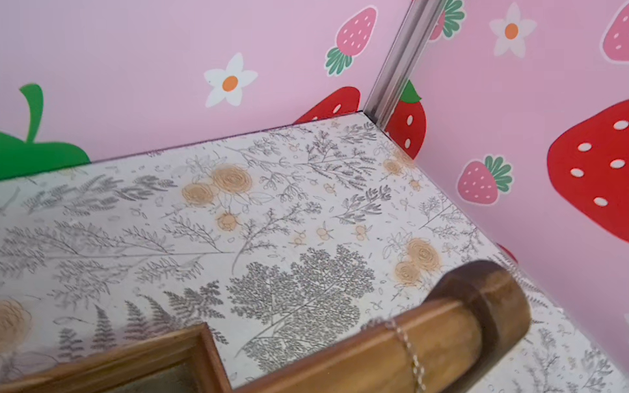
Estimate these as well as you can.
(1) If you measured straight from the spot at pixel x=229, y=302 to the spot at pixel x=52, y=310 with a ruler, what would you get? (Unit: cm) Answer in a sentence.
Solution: Measured point to point, the spot at pixel x=229, y=302 and the spot at pixel x=52, y=310 are 10.7 cm apart.
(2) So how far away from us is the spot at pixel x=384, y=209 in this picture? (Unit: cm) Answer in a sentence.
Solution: The distance between the lens and the spot at pixel x=384, y=209 is 48.4 cm.
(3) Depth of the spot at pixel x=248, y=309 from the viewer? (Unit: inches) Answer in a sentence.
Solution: The range from the camera to the spot at pixel x=248, y=309 is 14.1 in.
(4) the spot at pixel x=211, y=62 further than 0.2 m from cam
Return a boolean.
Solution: true
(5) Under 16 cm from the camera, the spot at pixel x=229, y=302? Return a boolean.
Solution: false
